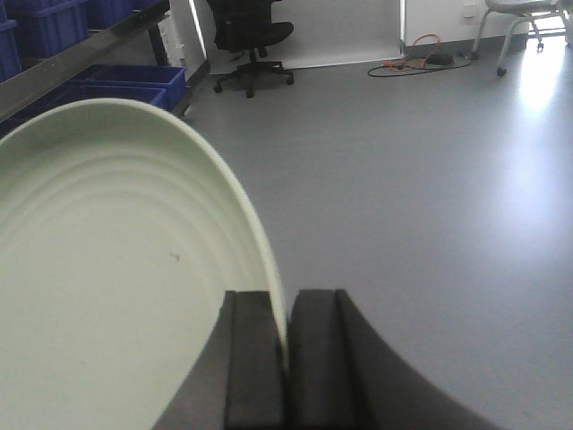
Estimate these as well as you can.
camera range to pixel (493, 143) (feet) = 7.2
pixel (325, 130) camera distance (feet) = 8.9
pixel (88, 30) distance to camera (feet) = 6.7
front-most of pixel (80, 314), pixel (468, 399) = pixel (80, 314)
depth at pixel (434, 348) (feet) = 4.1
